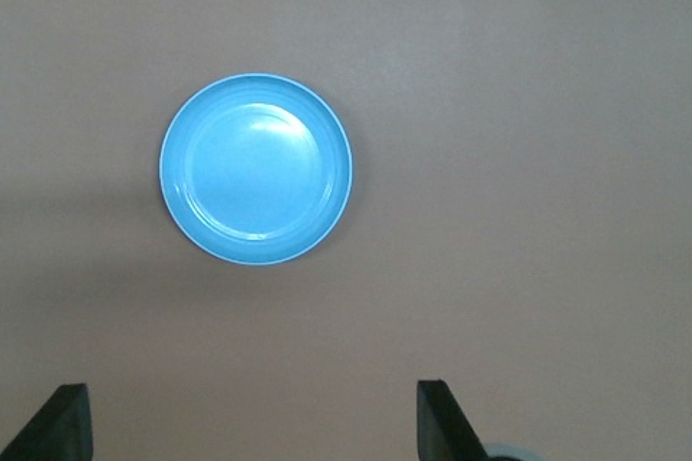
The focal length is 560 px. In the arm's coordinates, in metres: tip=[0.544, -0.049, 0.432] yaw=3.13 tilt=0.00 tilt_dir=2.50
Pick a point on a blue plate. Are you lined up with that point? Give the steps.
Blue plate: pixel (254, 150)
Where the gripper would land: (276, 196)
Gap right in the image: about -0.022 m
Gap up in the image: about 0.050 m
Image right, in the arm's axes = (cos(yaw), sin(yaw)) = (cos(3.13), sin(3.13)) = (-1.000, 0.012)
Image up, in the arm's axes = (-sin(yaw), cos(yaw)) = (-0.012, -1.000)
Move = gap right * image right + gap up * image up = -0.022 * (-1.000, 0.012) + 0.050 * (-0.012, -1.000) = (0.021, -0.050) m
Goal = tip + move = (0.544, -0.049) + (0.021, -0.050) = (0.565, -0.099) m
Length of the move = sqrt(0.021^2 + (-0.050)^2) = 0.054 m
Lined up (within 0.02 m)? 0.054 >= 0.02, so no
